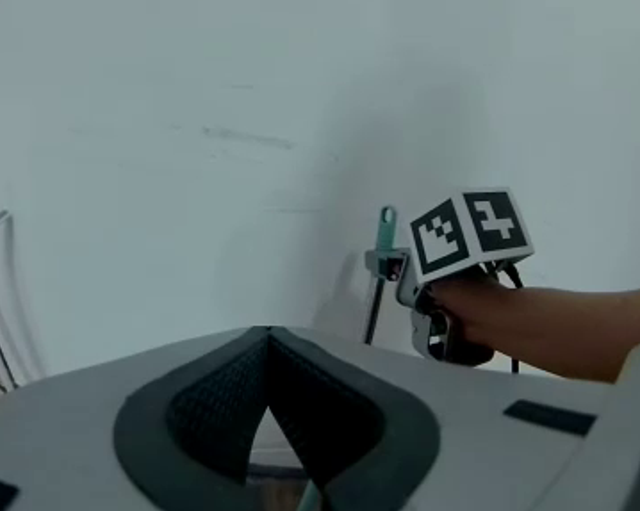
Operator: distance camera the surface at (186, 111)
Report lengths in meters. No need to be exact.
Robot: 0.32
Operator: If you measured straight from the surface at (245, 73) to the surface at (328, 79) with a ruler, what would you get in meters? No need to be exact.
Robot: 0.12
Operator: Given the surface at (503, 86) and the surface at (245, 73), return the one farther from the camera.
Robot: surface at (503, 86)
